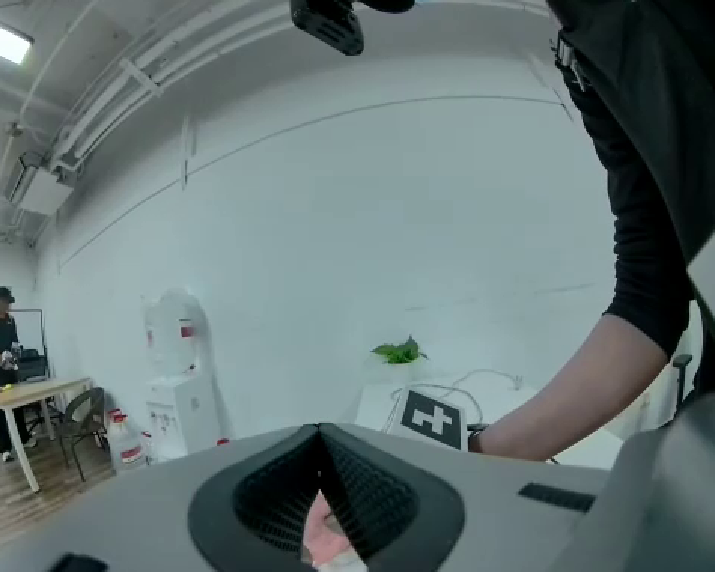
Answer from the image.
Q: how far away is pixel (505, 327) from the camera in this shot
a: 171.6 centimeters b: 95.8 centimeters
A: b
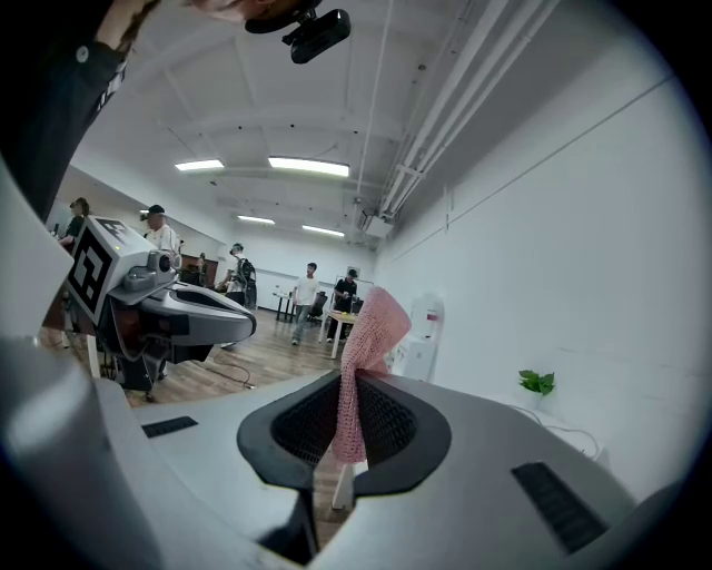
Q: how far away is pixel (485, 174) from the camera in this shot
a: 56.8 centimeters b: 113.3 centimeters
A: b
